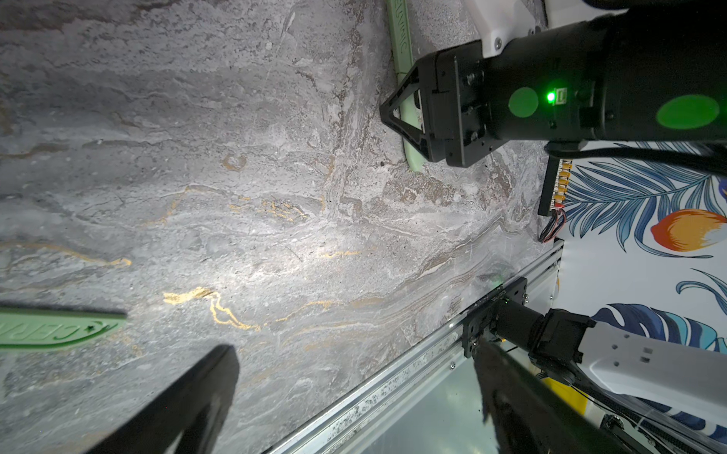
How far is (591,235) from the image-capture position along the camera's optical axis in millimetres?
602

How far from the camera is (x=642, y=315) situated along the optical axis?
1.840 ft

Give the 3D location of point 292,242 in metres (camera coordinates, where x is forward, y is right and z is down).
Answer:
(0.214, -0.059, 0.012)

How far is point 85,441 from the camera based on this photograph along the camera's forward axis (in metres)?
0.164

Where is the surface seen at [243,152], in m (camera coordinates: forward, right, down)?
(0.176, -0.084, -0.049)

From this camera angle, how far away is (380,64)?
0.224 m

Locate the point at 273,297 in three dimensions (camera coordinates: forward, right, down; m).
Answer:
(0.216, -0.075, 0.055)

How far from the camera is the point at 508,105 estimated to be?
0.167 meters

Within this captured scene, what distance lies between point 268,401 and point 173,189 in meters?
0.189

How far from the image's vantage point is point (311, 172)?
0.209m

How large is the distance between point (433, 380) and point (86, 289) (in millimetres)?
407

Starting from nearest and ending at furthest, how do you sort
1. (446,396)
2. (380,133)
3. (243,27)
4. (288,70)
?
(243,27)
(288,70)
(380,133)
(446,396)

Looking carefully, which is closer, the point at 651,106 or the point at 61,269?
the point at 651,106

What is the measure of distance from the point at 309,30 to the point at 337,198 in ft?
0.397

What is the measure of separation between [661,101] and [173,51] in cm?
24.4

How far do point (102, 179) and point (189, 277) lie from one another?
2.84 inches

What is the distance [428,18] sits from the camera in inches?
9.56

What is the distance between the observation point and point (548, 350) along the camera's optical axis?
15.23 inches

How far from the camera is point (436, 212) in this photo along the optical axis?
318 millimetres

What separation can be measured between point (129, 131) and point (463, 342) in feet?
1.542

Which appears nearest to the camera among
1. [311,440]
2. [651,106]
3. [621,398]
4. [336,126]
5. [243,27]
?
[651,106]

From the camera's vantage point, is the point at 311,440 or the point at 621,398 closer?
the point at 311,440

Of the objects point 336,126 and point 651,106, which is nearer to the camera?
point 651,106
